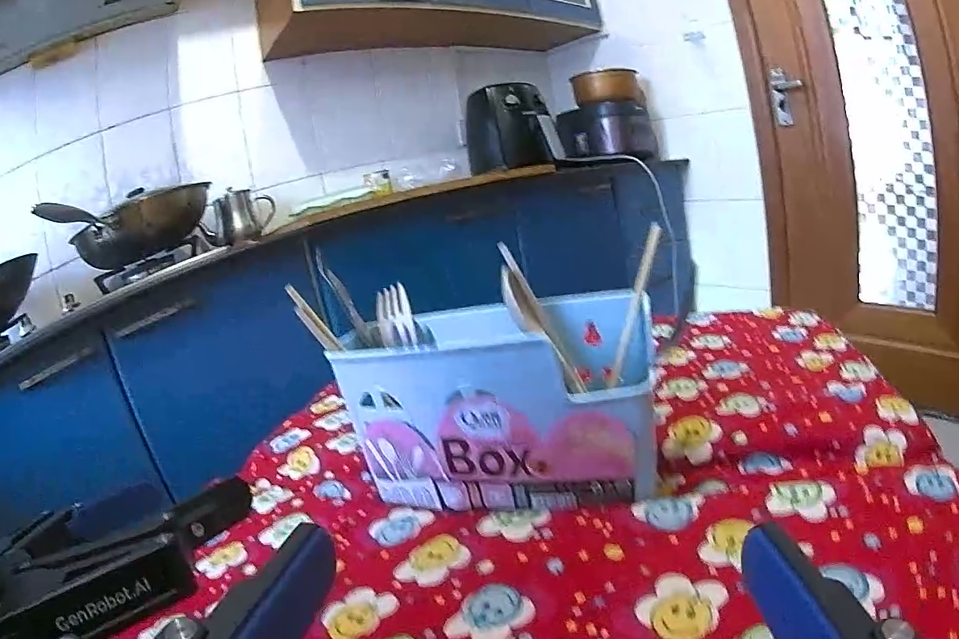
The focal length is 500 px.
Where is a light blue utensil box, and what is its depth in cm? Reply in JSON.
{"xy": [464, 423], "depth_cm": 27.2}
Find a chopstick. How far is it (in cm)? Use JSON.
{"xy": [303, 311], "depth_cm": 27.4}
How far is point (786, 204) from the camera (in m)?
1.297
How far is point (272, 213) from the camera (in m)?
1.043
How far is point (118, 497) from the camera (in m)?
0.177
